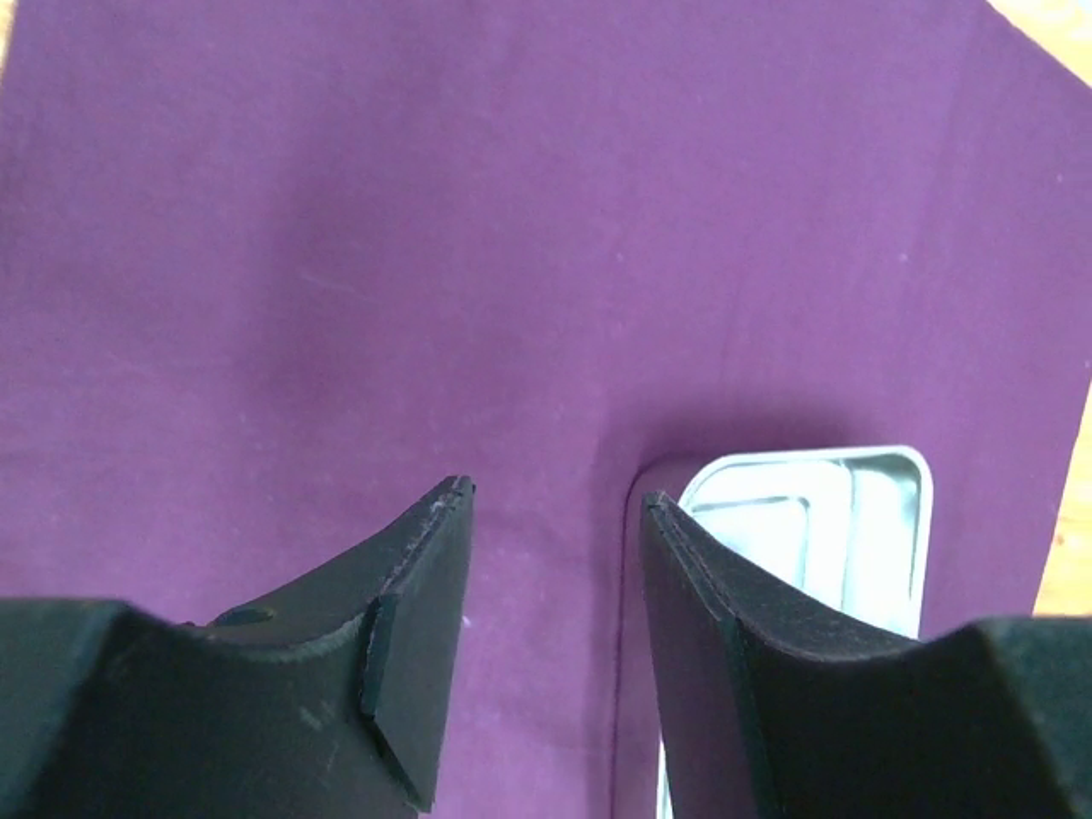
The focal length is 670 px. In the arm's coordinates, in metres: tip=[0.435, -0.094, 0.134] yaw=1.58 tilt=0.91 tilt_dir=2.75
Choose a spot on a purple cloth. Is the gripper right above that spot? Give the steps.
Purple cloth: pixel (338, 255)
Spot straight below the gripper: (420, 447)
Offset right in the image ≈ -0.030 m
Offset up in the image ≈ 0.069 m
Image right, in the arm's axes = (cos(yaw), sin(yaw)) = (cos(1.58), sin(1.58)) = (-0.009, 1.000)
Image up, in the arm's axes = (-sin(yaw), cos(yaw)) = (-1.000, -0.009)
Move = offset right · image right + offset up · image up = -0.030 · (-0.009, 1.000) + 0.069 · (-1.000, -0.009) = (-0.069, -0.031) m
New position = tip + move = (0.435, -0.094) + (-0.069, -0.031) = (0.366, -0.125) m
Distance to move = √((-0.069)² + (-0.031)²) = 0.076 m
Lined up (within 0.02 m)? 0.076 ≥ 0.02, so no
